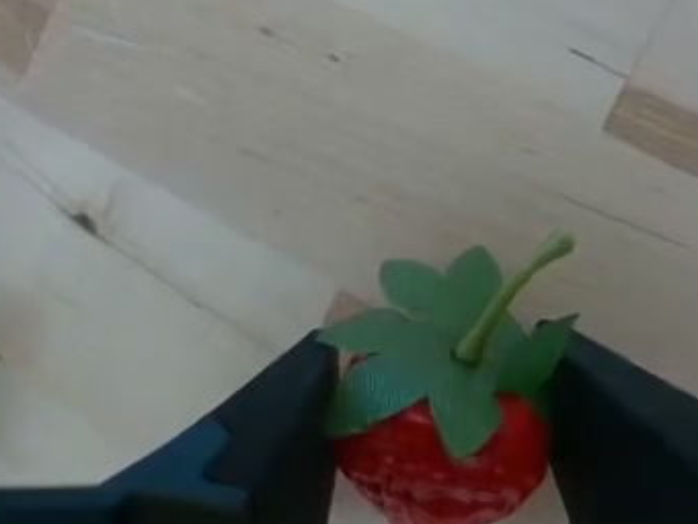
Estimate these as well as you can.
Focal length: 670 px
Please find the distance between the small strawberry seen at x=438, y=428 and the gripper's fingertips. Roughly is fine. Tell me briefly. Measured at the fingertips, my distance to the small strawberry seen at x=438, y=428 is 2 cm.
